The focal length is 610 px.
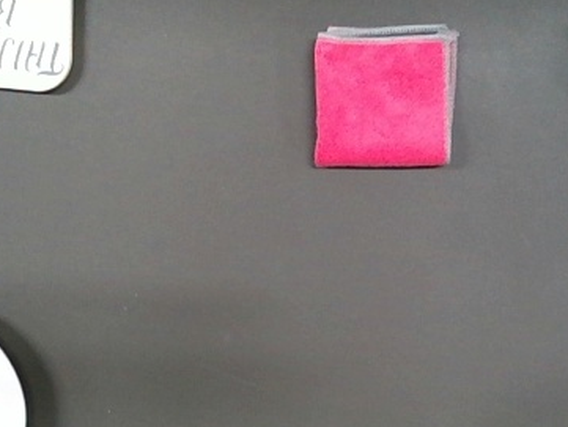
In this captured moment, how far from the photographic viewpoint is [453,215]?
1.864 feet

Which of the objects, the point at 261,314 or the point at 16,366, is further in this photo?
the point at 16,366

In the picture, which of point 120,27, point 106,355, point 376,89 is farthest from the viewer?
point 106,355

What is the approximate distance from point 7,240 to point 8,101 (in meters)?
0.140

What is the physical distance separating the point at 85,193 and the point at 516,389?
46.8 cm

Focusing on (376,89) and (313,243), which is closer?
(376,89)

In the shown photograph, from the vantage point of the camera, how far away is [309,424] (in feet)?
2.006

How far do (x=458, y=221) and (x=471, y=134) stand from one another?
0.260 ft

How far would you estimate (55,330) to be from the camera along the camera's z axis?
2.084ft

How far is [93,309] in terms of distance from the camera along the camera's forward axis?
2.056ft

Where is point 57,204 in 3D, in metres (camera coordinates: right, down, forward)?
(-0.229, -0.009, 0.617)

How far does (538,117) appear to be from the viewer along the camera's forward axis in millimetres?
549

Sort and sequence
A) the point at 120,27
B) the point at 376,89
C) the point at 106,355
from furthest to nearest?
the point at 106,355 → the point at 120,27 → the point at 376,89

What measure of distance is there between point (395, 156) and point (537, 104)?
13.3cm

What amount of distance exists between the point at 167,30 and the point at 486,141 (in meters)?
0.311

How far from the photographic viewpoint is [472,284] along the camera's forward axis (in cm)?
57.4

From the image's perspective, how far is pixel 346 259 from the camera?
58.6cm

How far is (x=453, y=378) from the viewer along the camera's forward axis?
58.7 centimetres

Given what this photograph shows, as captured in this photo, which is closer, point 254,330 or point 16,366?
point 254,330

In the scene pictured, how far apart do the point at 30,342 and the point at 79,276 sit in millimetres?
96

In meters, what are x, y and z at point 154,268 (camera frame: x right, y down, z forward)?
(-0.130, 0.056, 0.612)

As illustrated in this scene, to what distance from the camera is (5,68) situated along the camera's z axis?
1.981 feet

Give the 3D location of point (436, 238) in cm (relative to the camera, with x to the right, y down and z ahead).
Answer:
(14.3, 2.4, 57.3)
